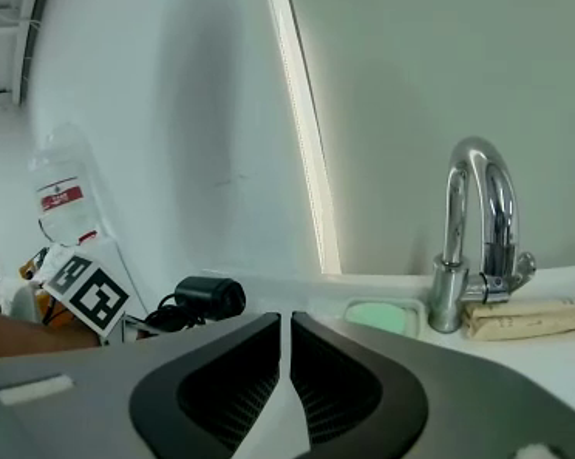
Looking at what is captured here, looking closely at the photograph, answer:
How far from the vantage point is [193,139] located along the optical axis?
0.453m

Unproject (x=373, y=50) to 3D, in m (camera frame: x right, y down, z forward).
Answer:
(0.160, -0.326, 0.342)

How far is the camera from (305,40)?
15.35 inches

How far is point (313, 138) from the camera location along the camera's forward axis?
463 millimetres

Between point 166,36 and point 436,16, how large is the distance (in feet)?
1.826

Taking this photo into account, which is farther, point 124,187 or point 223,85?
point 124,187

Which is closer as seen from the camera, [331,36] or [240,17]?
[240,17]

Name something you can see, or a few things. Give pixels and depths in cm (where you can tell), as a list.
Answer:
- hair dryer (207,299)
- soap dish (377,319): 31.3 cm
- pale tube (534,319)
- tap (476,223)

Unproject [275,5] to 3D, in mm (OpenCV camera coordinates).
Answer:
(-24, -457, 354)

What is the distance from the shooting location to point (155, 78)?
448 mm

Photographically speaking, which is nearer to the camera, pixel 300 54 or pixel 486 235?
pixel 486 235

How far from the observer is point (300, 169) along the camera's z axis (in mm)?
447

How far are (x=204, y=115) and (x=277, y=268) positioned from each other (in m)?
0.339

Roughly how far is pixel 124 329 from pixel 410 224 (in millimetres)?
506

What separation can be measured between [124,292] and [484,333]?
444mm

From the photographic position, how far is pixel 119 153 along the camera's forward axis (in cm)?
64.3

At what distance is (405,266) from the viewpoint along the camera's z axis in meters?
0.478

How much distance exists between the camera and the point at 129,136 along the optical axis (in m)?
0.583
